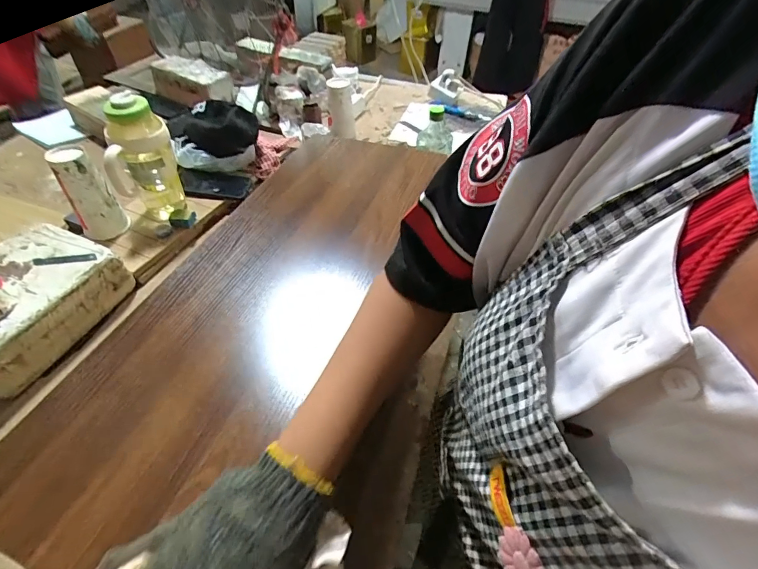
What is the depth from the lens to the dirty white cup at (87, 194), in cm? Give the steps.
Edge pixels: (64, 147), (112, 239)
True size across the view ≈ 20.6 cm
Size in the image = √((112 − 64)² + (239 − 147)²) = 104 px
Focal length ≈ 400 px
Depth = focal length × true size / size in the image = 400 × 20.6 / 104 = 79.2 cm
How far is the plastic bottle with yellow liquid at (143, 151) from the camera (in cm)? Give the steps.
Edge pixels: (119, 92), (159, 222)
True size across the view ≈ 27.1 cm
Size in the image = √((159 − 119)² + (222 − 92)²) = 136 px
Depth = focal length × true size / size in the image = 400 × 27.1 / 136 = 79.7 cm
